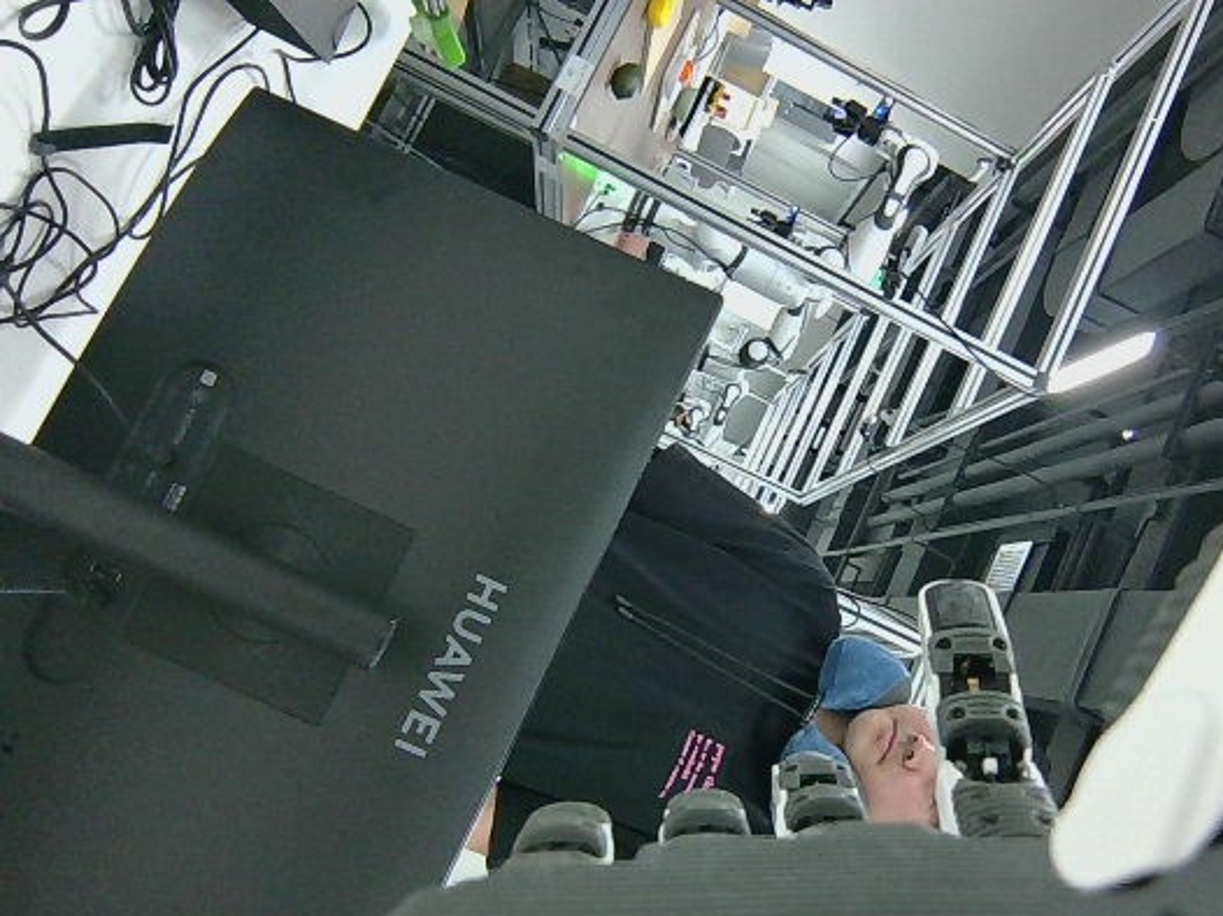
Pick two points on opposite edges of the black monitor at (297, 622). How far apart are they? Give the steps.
True size ≈ 23.6 cm
Edge pixels: (93, 525), (517, 728)
Apparent size = √((517 - 93)² + (728 - 525)²) = 470 px
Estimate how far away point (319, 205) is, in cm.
63.9
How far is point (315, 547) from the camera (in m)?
0.608
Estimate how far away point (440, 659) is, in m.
0.608
